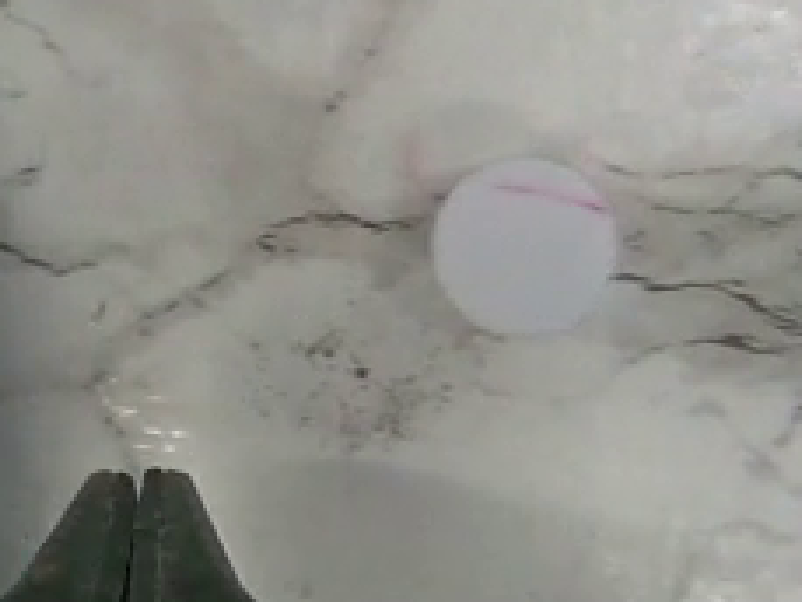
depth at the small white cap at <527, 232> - 5.8 inches.
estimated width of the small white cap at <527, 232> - 0.7 inches.
